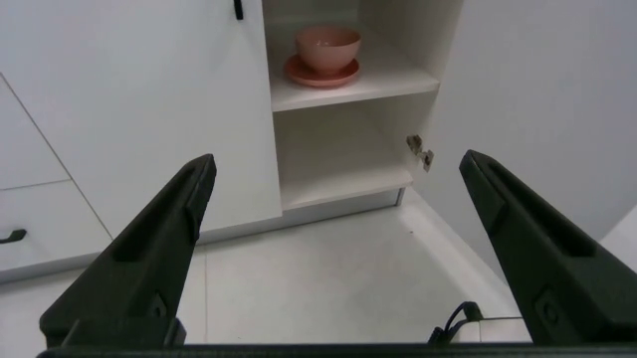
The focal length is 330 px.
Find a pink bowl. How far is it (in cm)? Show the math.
Position in the image: (334, 56)
Edges: (297, 50), (357, 50)
Apparent size = 357 - 297 = 60 px
Physical size ≈ 12.8 cm
Distance = focal length * physical size / apparent size = 330 * 12.8 / 60 = 70.4 cm
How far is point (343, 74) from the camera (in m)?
0.687
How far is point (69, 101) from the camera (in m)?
0.513
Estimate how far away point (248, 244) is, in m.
0.858
